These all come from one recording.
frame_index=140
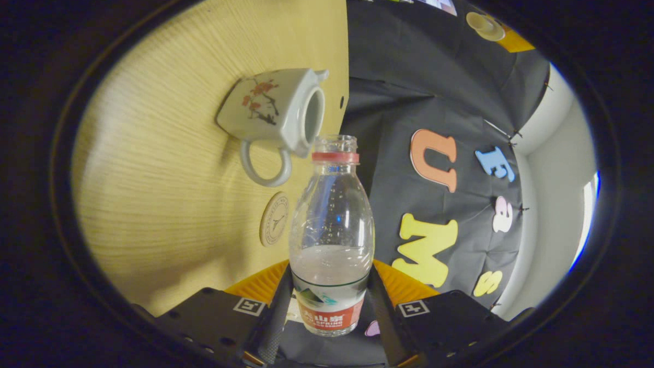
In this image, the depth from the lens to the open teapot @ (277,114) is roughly 0.100 metres.
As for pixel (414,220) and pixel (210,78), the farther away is pixel (414,220).
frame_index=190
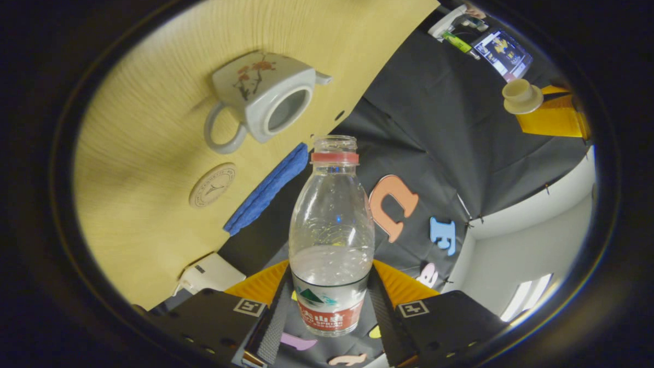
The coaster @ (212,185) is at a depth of 0.262 metres.
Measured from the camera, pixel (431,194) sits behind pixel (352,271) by 0.993 metres.
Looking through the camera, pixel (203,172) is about 0.216 metres away.
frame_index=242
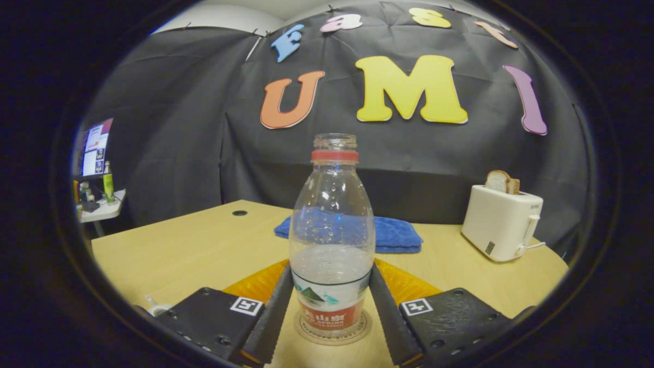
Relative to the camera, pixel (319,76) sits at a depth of 0.639 metres.
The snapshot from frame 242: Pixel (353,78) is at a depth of 0.555 metres.
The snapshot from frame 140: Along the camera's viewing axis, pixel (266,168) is 0.228 metres out.
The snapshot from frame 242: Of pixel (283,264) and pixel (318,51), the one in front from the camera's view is pixel (283,264).
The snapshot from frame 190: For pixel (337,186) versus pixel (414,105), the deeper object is pixel (414,105).
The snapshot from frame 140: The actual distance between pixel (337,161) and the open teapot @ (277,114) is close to 0.051 metres.
